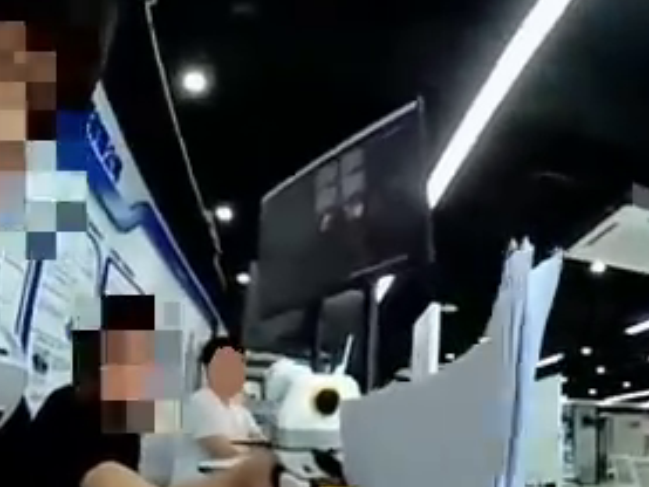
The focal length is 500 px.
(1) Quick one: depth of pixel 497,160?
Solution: 3.23 meters
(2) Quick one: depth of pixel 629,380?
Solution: 4.43 meters
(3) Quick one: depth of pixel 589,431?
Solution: 4.28 meters
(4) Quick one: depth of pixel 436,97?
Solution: 2.86 meters
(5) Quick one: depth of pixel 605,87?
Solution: 2.38 meters
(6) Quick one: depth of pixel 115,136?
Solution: 2.77 meters
